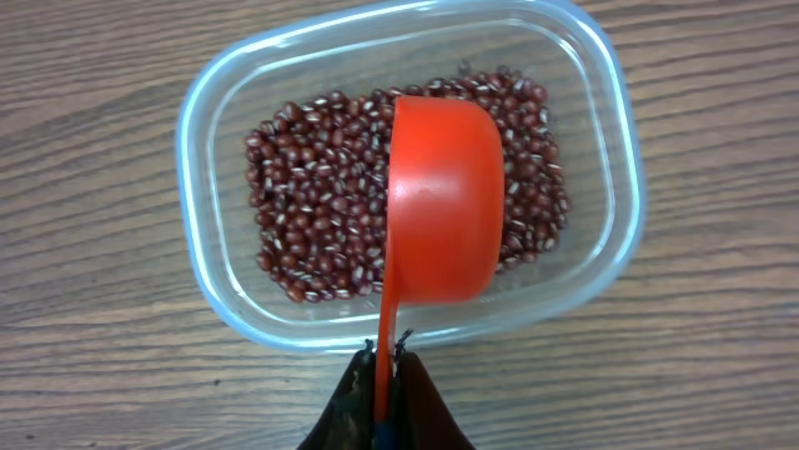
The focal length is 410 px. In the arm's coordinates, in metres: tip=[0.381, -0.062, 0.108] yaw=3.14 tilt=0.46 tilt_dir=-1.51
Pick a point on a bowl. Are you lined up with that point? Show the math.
Bowl: at (356, 50)
Spot straight below the gripper: (404, 298)
Offset right in the picture ≈ -0.026 m
Offset up in the picture ≈ 0.131 m
Picture right, in the arm's axes = (cos(yaw), sin(yaw)) = (cos(3.14), sin(3.14)) = (-1.000, 0.002)
Picture up, in the arm's axes = (-sin(yaw), cos(yaw)) = (-0.002, -1.000)
Move = offset right * picture right + offset up * picture up = -0.026 * (-1.000, 0.002) + 0.131 * (-0.002, -1.000) = (0.026, -0.131) m
Goal = tip + move = (0.381, -0.062) + (0.026, -0.131) = (0.407, -0.193) m
Length of the move = sqrt(0.026^2 + (-0.131)^2) = 0.134 m
Lined up (within 0.02 m)? 0.134 >= 0.02, so no
